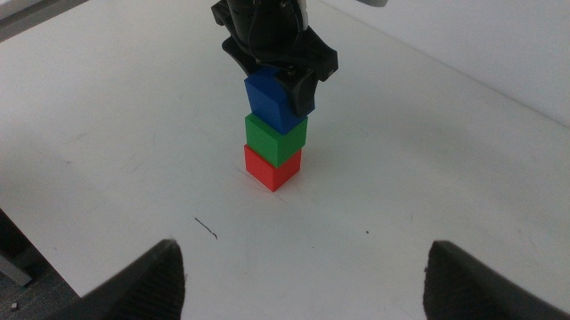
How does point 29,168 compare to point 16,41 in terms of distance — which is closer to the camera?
point 29,168

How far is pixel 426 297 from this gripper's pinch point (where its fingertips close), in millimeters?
36

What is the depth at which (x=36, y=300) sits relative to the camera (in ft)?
4.049

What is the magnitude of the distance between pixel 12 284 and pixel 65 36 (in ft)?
3.205

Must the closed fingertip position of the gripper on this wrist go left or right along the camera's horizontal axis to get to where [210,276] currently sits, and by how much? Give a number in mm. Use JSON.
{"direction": "left", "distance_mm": 88}

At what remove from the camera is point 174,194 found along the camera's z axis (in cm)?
50.0

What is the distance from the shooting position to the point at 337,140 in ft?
1.822

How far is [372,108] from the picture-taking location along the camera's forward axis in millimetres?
589

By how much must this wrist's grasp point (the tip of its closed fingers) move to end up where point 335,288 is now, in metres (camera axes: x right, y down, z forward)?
(0.048, 0.110, 0.321)

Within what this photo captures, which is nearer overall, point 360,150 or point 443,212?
point 443,212

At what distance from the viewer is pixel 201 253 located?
457 millimetres

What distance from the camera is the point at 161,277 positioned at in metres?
0.097

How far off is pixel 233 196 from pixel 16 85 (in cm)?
37.7

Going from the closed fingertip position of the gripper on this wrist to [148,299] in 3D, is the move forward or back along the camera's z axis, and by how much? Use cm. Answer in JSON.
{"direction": "back", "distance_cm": 2.8}

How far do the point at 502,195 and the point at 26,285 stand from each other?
4.470 feet

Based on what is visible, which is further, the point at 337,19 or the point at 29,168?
the point at 337,19

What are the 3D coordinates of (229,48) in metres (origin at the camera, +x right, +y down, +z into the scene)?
(-0.053, -0.105, 0.382)

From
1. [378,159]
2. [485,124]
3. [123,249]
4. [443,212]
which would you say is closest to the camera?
[123,249]

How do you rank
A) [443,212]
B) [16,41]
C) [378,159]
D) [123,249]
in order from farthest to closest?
[16,41] → [378,159] → [443,212] → [123,249]

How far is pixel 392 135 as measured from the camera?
0.564m

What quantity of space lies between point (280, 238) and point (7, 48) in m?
0.538

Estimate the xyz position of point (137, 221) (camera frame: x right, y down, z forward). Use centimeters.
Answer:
(-17.4, 7.4, 47.7)

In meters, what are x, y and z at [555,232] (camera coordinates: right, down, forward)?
(0.328, 0.089, 0.491)

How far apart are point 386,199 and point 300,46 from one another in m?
0.254

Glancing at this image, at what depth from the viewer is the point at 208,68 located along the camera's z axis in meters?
0.624

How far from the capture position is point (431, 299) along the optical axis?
11.4 cm

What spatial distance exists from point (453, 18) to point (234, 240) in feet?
1.503
